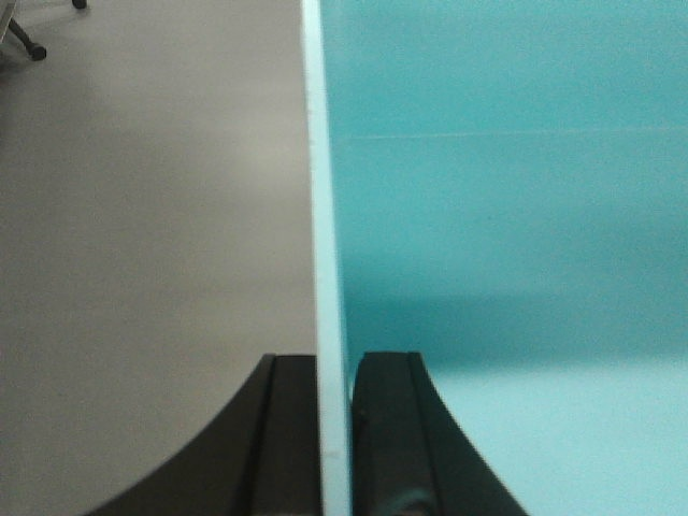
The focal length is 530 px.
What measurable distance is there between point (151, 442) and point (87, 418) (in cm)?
15.7

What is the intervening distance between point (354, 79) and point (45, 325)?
1.290 m

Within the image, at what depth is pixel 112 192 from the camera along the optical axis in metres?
1.549

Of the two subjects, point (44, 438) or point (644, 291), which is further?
point (44, 438)

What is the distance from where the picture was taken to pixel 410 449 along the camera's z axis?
7.9 cm

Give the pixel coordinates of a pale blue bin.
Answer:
(504, 214)

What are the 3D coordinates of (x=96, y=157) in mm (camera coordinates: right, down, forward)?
(-716, -234, 1626)

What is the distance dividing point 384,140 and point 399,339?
0.293 feet

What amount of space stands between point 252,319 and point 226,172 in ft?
1.693

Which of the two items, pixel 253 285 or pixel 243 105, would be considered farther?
pixel 243 105

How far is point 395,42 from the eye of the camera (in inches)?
7.67

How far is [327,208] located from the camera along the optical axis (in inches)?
4.09

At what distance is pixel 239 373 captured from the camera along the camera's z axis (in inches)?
48.51

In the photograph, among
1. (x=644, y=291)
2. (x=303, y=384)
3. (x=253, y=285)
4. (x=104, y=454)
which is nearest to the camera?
(x=303, y=384)

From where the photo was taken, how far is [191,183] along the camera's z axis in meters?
1.589

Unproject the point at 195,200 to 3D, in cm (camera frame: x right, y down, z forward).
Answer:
(-39.8, -9.9, 155.0)

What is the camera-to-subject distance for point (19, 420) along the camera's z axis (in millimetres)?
1125

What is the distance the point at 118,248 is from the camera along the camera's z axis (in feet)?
4.699
